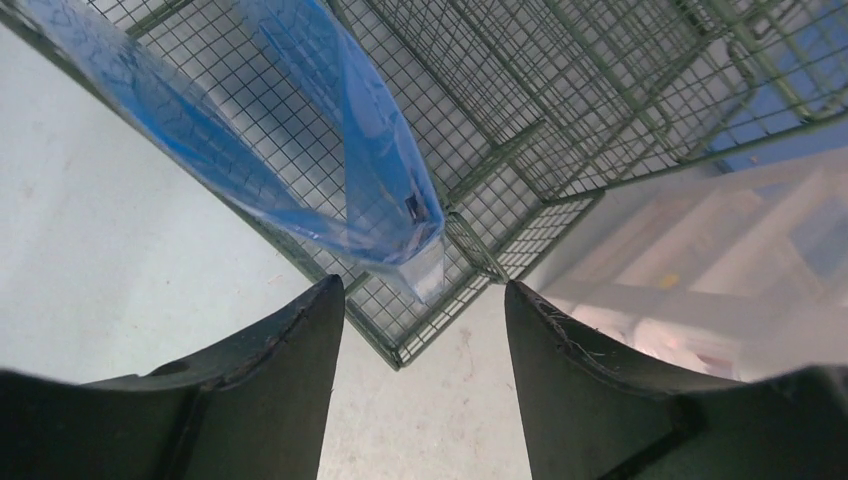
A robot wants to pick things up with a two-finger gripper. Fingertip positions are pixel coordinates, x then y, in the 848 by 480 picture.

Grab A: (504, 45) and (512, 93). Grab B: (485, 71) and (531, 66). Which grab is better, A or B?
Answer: B

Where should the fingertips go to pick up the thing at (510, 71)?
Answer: [[491, 85], [531, 69]]

